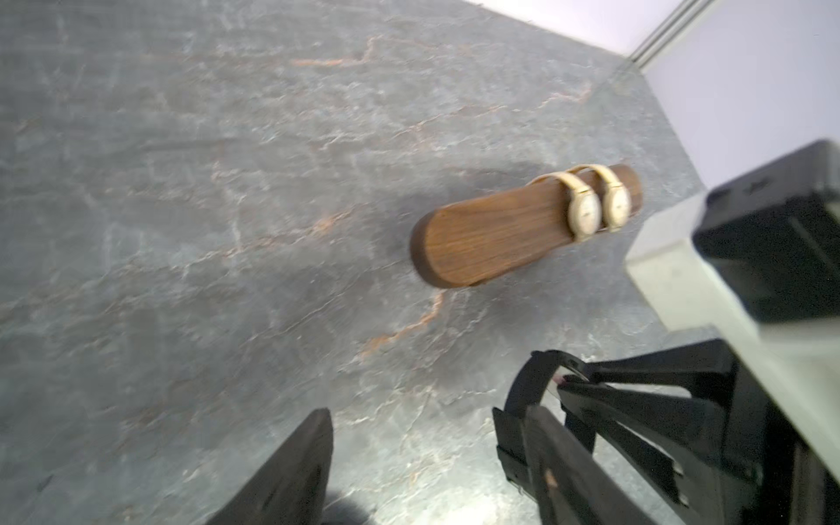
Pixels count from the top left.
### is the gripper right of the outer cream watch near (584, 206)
no

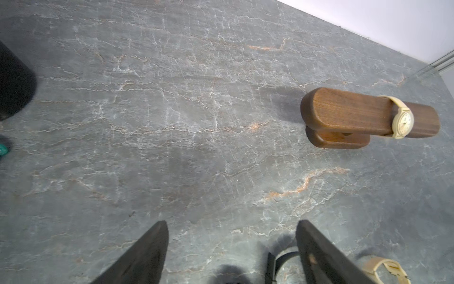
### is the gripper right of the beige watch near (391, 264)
no

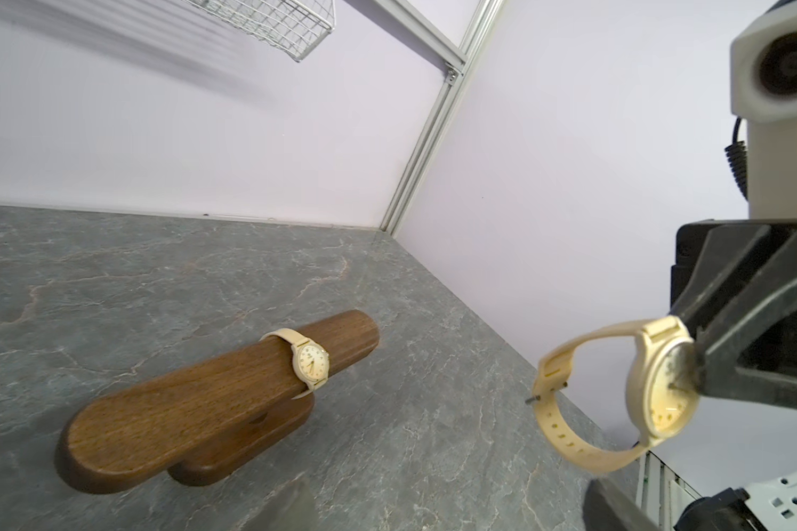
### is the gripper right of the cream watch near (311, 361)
yes

